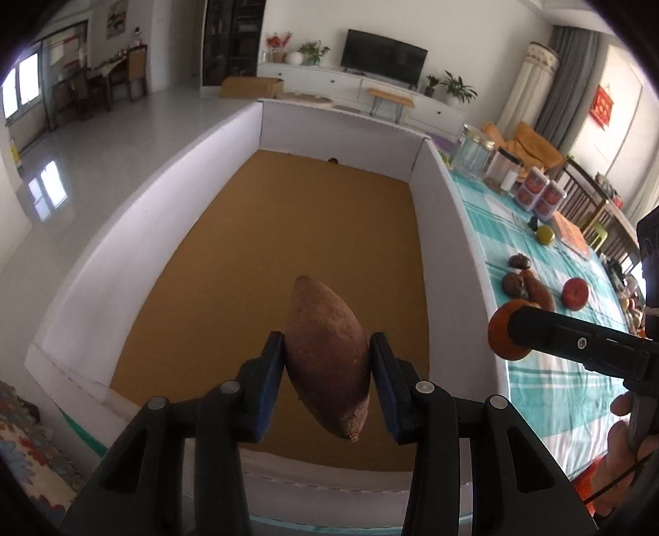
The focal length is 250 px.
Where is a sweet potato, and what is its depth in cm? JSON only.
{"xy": [328, 365], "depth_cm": 9.5}
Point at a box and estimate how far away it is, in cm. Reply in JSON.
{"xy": [237, 86], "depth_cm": 204.0}
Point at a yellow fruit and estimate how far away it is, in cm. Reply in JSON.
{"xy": [543, 237], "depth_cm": 42.8}
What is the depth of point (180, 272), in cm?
23.0
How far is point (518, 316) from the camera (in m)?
0.087
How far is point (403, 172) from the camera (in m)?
0.393
